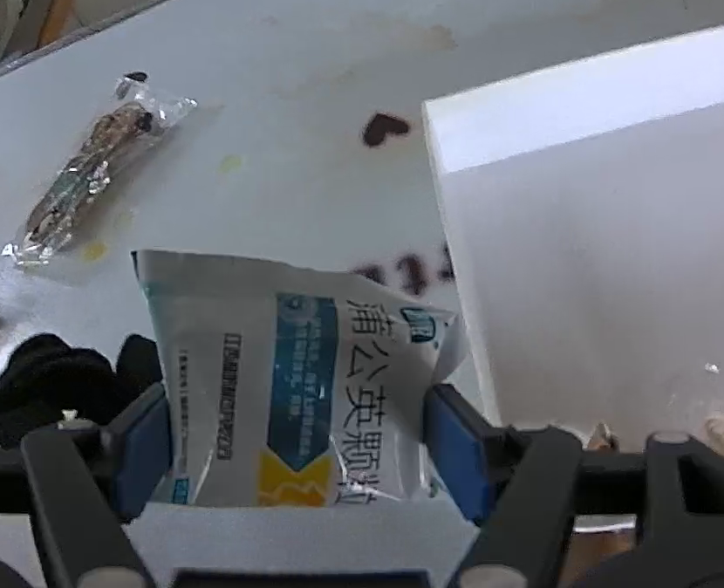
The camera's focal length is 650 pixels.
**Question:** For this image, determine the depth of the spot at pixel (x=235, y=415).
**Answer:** 12.5 centimetres from the camera.

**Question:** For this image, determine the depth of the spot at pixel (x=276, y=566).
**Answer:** 25.5 centimetres from the camera.

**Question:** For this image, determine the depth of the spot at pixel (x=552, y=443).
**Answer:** 9.5 centimetres from the camera.

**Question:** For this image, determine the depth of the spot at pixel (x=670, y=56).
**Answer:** 28.8 centimetres from the camera.

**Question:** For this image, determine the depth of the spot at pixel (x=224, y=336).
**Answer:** 12.4 centimetres from the camera.

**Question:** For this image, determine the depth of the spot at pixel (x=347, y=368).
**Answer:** 12.9 centimetres from the camera.

